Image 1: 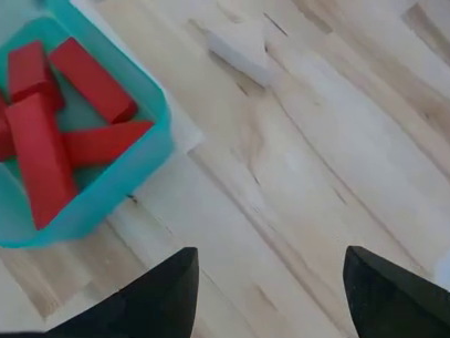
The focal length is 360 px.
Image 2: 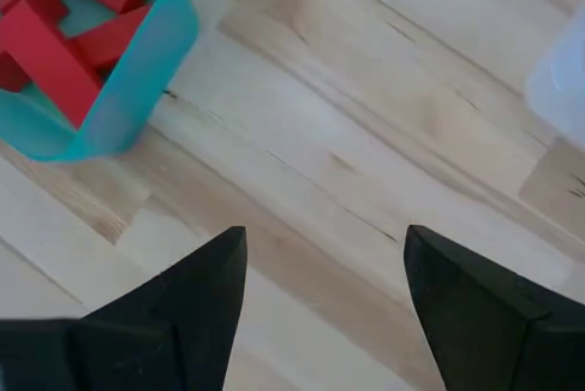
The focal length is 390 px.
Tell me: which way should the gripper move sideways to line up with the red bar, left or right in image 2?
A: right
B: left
B
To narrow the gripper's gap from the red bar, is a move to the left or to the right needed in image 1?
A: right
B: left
B
